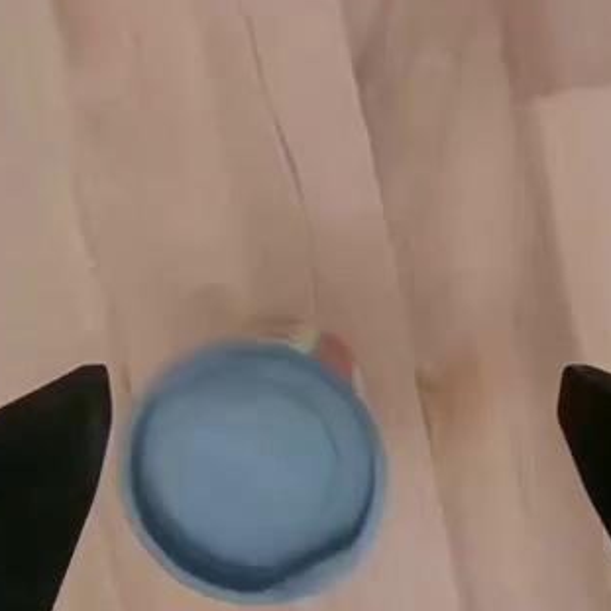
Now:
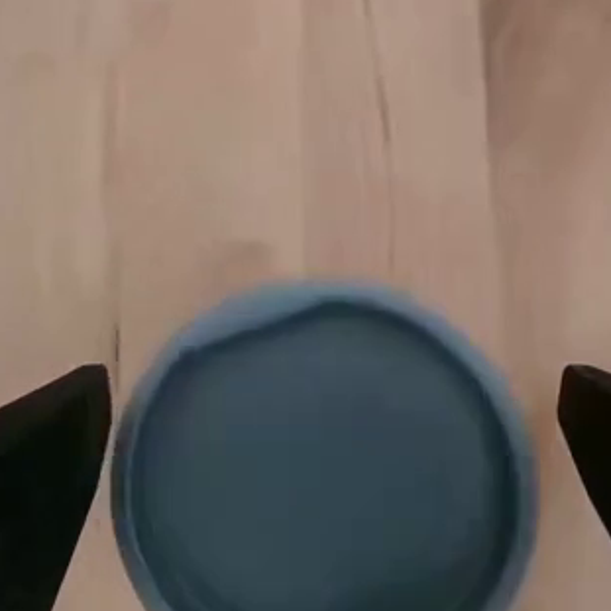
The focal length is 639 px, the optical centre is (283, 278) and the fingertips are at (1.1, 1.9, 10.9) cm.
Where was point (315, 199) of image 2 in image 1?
[250, 244]
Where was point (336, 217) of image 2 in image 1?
[269, 254]
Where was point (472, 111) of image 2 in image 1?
[360, 150]
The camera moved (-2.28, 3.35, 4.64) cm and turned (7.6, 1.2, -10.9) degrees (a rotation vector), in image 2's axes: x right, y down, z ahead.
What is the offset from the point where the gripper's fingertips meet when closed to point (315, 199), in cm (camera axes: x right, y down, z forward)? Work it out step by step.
Same point in image 1: (250, 244)
Lens distortion: small
Corrected for the turn = (250, 244) rotated by (-7.6, -1.2, 10.9) degrees = (236, 321)
Parallax in y = 321 − 199 = 122 px
Pixels from centre = 321 − 278 = 43 px
Depth = (focal length × move down − pixels from centre × move ahead) / parallax = (639 × 3.35 − 43 × 4.64) / 122 = (2140.65 − 199.52) / 122 = 1941.13 / 122 = 15.9 cm
Right of the camera = (x − centre x) × depth / focal length = (315 − 283) × 15.9 / 639 = 0.8 cm
Down from the camera = (y − centre y) × depth / focal length = (199 − 278) × 15.9 / 639 = -2.0 cm
From the fingertips = (right, down, depth) − fingertips = (0.8, -2.0, 15.9) − (1.1, 1.9, 10.9) = (-0.3, -3.9, 5.0) cm
Between the fingers? no
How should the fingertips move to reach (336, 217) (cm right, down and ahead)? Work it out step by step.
Same point in image 1: (269, 254)
Lens distortion: small
Corrected for the turn = (269, 254) rotated by (-7.6, -1.2, 10.9) degrees = (252, 335)
Parallax in y = 335 − 217 = 118 px
Pixels from centre = 335 − 278 = 57 px
Depth = (focal length × move down − pixels from centre × move ahead) / parallax = (639 × 3.35 − 57 × 4.64) / 118 = (2140.65 − 264.48) / 118 = 1876.17 / 118 = 15.9 cm
Right of the camera = (x − centre x) × depth / focal length = (336 − 283) × 15.9 / 639 = 1.3 cm
Down from the camera = (y − centre y) × depth / focal length = (217 − 278) × 15.9 / 639 = -1.5 cm
From the fingertips = (right, down, depth) − fingertips = (1.3, -1.5, 15.9) − (1.1, 1.9, 10.9) = (0.2, -3.4, 5.0) cm
Between the fingers? no
